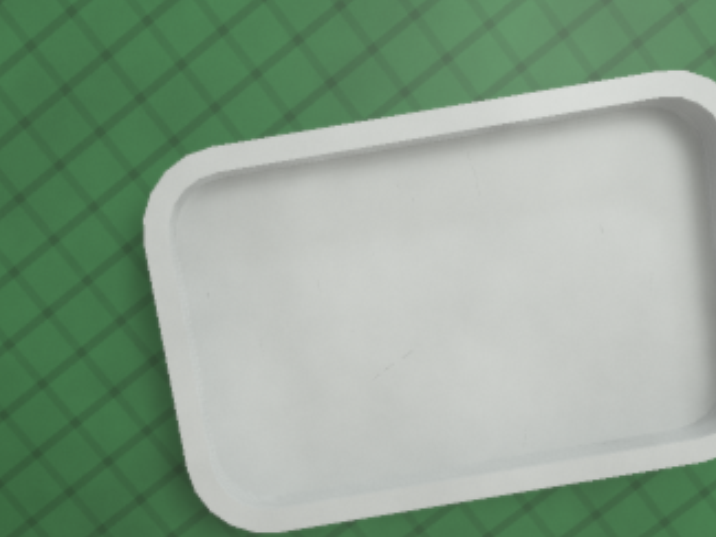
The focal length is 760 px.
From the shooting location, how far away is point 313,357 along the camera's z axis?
251 mm

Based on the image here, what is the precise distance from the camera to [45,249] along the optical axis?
24.6cm

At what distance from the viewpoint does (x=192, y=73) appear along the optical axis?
25.0 centimetres

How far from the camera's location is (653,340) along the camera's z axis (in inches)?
10.25

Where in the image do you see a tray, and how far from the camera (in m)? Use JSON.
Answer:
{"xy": [463, 300], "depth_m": 0.255}

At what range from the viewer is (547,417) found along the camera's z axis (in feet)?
0.85

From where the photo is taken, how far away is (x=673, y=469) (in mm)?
265

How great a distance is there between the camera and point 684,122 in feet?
0.85
